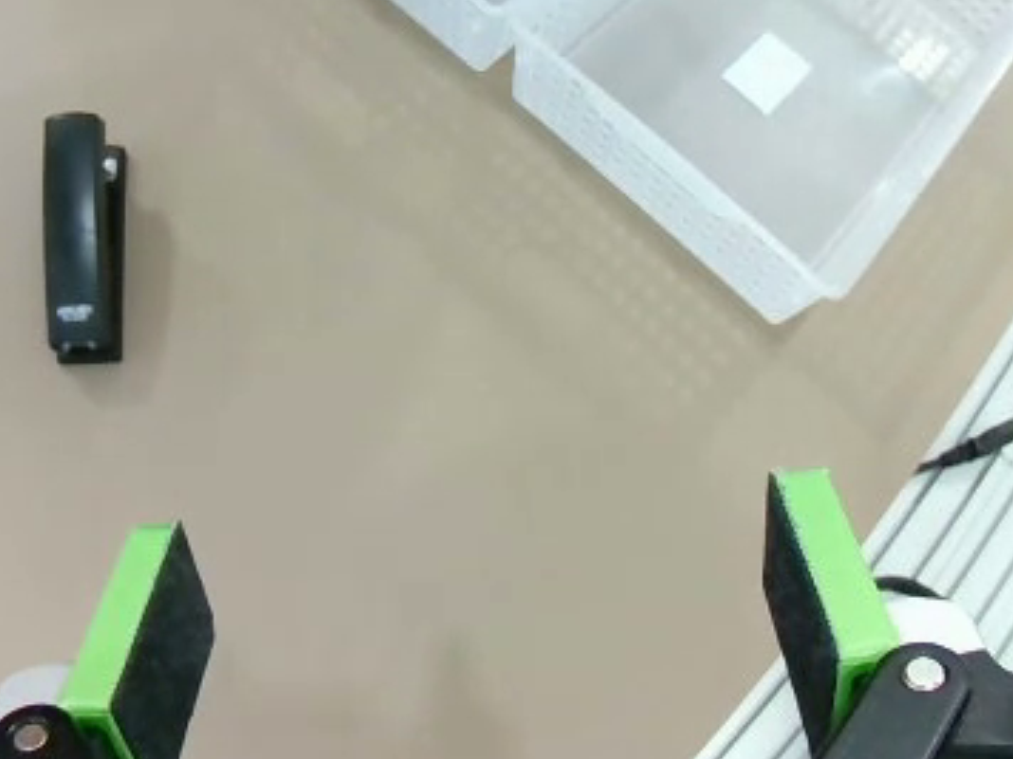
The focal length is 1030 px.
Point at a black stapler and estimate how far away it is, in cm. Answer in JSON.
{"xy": [81, 237], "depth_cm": 47.1}
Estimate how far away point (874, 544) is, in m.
0.612
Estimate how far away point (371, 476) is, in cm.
48.1
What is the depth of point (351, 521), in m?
0.472
